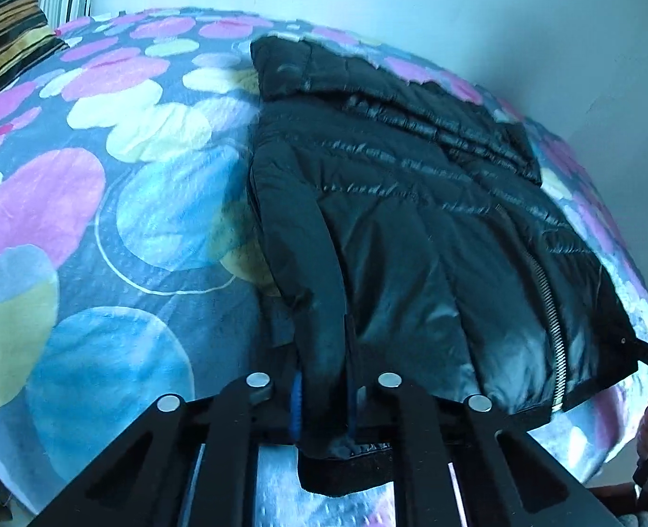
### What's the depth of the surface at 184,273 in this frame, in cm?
I'd estimate 14.5 centimetres.

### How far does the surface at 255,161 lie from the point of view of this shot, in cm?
18.5 centimetres from the camera.

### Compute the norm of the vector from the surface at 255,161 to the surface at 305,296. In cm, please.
It's about 11.3 centimetres.

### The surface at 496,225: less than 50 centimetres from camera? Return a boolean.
true

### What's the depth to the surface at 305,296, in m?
Close to 0.118 metres.

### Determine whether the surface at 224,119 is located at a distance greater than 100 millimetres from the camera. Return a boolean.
true

